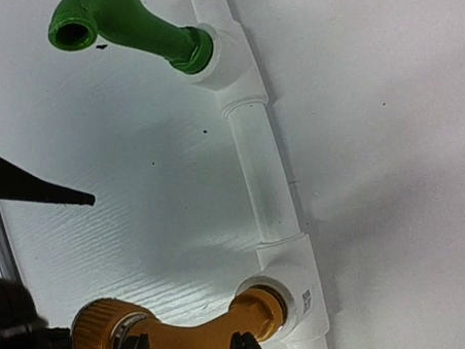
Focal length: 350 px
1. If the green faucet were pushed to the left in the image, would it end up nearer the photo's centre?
No.
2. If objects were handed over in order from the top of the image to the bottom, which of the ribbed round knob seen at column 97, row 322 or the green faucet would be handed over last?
The ribbed round knob.
